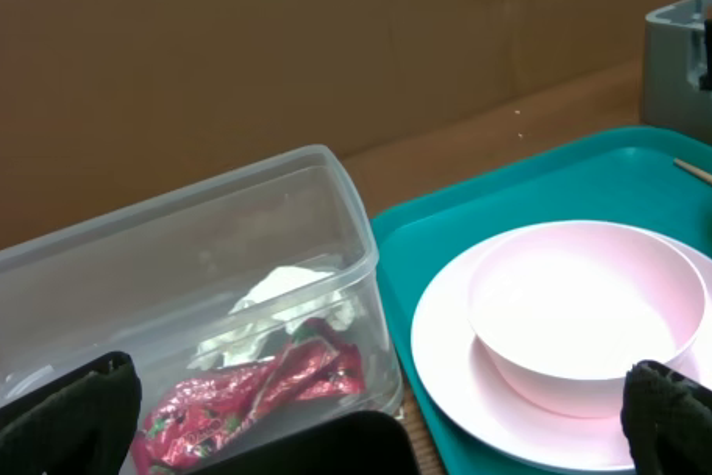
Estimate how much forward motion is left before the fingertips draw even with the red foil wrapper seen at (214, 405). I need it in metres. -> 0.139 metres
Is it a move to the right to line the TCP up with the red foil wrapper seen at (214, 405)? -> no
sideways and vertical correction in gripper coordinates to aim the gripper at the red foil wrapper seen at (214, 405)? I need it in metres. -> left by 0.097 metres / down by 0.162 metres
